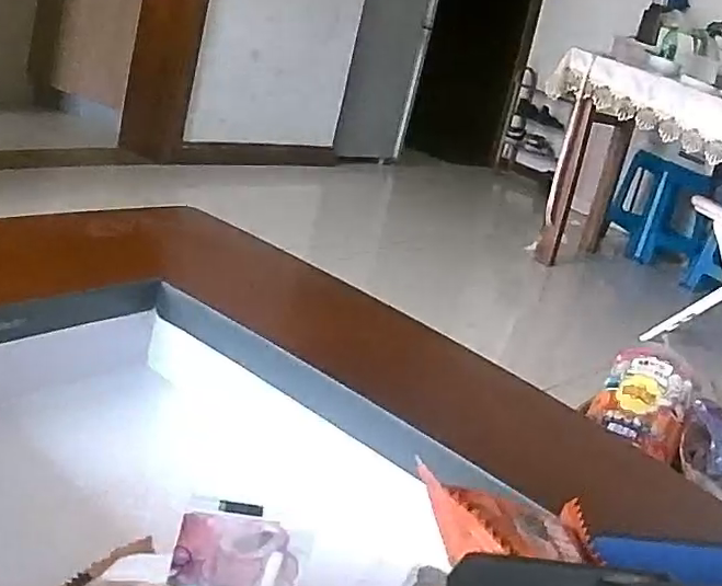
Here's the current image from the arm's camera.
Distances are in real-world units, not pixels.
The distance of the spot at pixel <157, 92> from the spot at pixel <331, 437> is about 2.69 m.
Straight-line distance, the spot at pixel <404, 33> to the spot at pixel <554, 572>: 3.68 m.
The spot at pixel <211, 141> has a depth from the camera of 2.95 m.
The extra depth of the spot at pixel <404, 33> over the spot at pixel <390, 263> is 1.25 m.
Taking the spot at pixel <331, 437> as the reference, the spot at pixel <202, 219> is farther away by 0.31 m.
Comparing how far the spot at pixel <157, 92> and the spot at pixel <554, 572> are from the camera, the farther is the spot at pixel <157, 92>.
